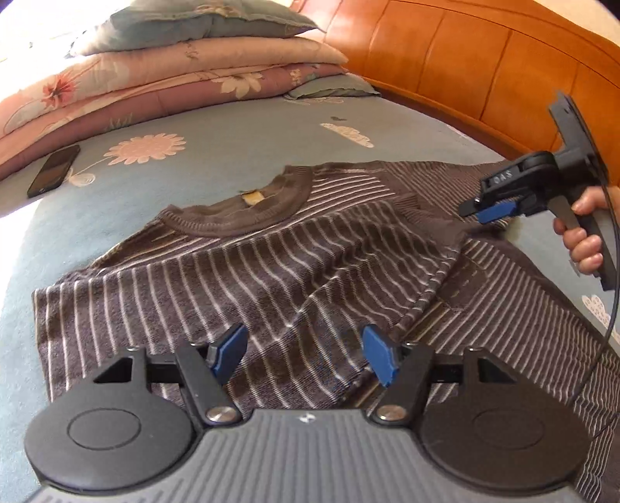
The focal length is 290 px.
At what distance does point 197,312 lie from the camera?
227 mm

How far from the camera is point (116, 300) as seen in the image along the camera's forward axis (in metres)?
0.213

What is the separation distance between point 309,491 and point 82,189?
47.3 cm

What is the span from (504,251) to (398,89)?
832 mm

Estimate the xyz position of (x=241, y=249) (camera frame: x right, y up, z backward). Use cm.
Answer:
(-6.4, 1.1, -27.7)

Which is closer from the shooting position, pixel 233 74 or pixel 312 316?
pixel 312 316

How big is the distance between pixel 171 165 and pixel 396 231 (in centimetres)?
34.3

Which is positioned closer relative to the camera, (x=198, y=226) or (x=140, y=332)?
(x=140, y=332)

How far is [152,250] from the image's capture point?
264 mm

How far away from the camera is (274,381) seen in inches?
7.66

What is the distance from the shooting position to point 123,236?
0.905 feet

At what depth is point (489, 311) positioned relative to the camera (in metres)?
0.272

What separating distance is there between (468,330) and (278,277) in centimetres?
19.6

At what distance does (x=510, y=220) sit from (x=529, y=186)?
291 millimetres

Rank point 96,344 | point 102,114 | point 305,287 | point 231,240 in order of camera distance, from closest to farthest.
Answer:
1. point 96,344
2. point 305,287
3. point 231,240
4. point 102,114

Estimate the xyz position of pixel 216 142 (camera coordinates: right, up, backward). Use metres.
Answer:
(-0.163, 0.214, -0.475)

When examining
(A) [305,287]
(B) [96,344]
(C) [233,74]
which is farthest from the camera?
(C) [233,74]

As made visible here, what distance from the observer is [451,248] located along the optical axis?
333 mm

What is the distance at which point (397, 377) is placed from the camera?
0.078 metres

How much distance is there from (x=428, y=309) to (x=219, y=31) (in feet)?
2.531

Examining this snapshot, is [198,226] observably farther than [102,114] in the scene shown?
No

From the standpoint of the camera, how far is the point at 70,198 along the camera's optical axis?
311 millimetres

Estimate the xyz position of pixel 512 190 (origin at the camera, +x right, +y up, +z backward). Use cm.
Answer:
(20.1, 6.9, -22.5)
